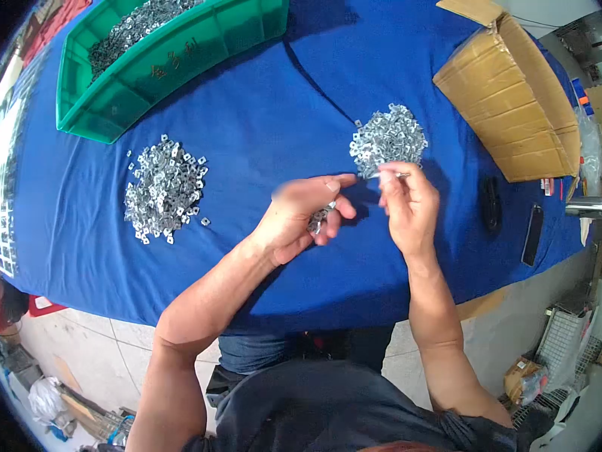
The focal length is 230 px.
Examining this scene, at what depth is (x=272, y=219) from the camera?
10.70 inches

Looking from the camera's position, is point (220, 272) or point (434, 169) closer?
point (220, 272)

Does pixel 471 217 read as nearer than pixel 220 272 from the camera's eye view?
No

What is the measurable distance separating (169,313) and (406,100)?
51.3 centimetres

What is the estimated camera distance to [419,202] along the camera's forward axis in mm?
241

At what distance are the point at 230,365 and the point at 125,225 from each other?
0.36 metres

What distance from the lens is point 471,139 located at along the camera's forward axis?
341 millimetres

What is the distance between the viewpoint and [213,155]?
1.067ft

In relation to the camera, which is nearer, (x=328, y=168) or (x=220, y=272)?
(x=220, y=272)

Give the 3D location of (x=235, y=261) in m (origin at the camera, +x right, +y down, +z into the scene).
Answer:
(-0.083, 0.045, 0.282)

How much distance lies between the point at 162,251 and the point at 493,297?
1.76m

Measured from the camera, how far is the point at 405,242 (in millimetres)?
264

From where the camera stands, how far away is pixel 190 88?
31.2 cm

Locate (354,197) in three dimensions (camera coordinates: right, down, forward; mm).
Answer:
(78, -42, 333)

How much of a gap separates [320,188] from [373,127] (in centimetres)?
14.8

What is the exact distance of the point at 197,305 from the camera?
0.28m

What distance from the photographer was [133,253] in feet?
1.08

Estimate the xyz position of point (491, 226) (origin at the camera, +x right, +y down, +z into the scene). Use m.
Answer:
(0.382, 0.004, 0.352)

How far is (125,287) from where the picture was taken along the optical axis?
0.33 metres

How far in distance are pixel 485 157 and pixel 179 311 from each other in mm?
605

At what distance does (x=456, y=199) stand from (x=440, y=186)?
4.1 centimetres
